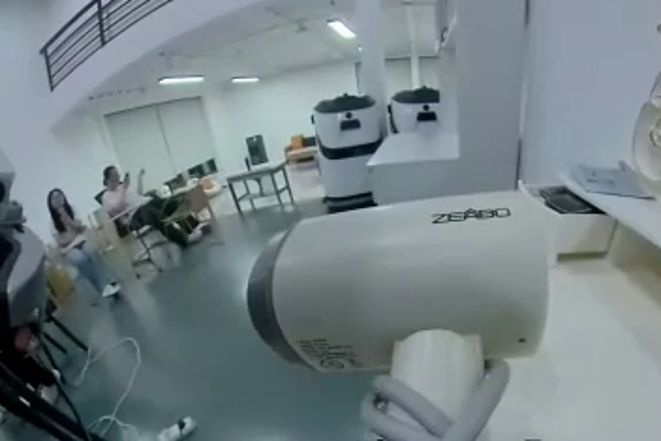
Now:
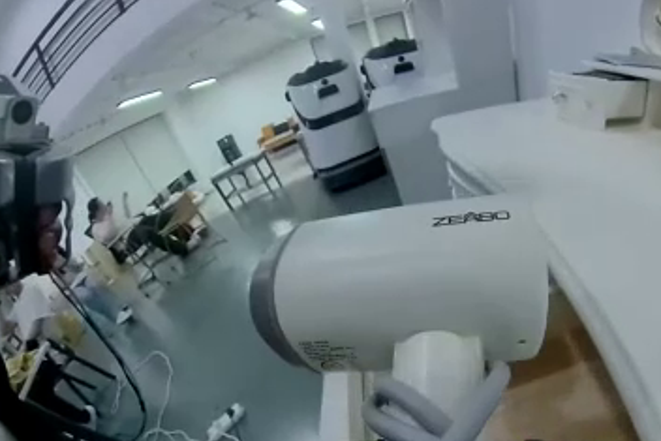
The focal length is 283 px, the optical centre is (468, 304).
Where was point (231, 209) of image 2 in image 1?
[240, 211]
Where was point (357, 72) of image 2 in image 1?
[383, 110]
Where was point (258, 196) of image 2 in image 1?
[268, 205]
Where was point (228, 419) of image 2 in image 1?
[177, 430]
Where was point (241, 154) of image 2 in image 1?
[265, 159]
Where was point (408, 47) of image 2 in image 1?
[433, 98]
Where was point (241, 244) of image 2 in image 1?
[238, 249]
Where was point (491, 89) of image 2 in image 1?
[491, 166]
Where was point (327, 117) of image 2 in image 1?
[345, 149]
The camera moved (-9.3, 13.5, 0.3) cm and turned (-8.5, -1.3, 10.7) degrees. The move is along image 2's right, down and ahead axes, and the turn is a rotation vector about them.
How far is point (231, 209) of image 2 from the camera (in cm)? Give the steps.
Same point in image 1: (240, 211)
Lens distortion: too large to triangulate
Depth by eye ≈ 287.4 cm
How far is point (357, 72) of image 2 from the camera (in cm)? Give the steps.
Same point in image 1: (383, 110)
Lens distortion: too large to triangulate
Depth by eye ≈ 188.7 cm
